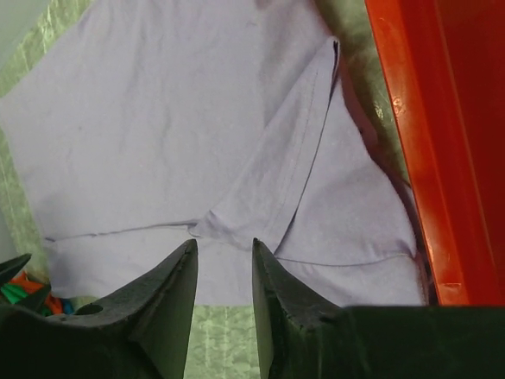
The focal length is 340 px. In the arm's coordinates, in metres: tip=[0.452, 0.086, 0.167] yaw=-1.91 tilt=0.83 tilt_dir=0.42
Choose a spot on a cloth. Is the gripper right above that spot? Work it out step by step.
Cloth: at (170, 121)
Spot straight below the gripper: (347, 182)
Error right in the image ≈ -0.190 m
Error up in the image ≈ 0.040 m
Image right, in the arm's axes = (cos(yaw), sin(yaw)) = (cos(-1.91), sin(-1.91)) = (-0.333, -0.943)
Image up, in the arm's axes = (-sin(yaw), cos(yaw)) = (0.943, -0.333)
Move = error right × image right + error up × image up = -0.190 × (-0.333, -0.943) + 0.040 × (0.943, -0.333) = (0.101, 0.166) m
New position = tip + move = (0.452, 0.086) + (0.101, 0.166) = (0.553, 0.252) m
Distance to move = √(0.101² + 0.166²) = 0.194 m
Lined up (within 0.02 m)? 0.194 ≥ 0.02, so no
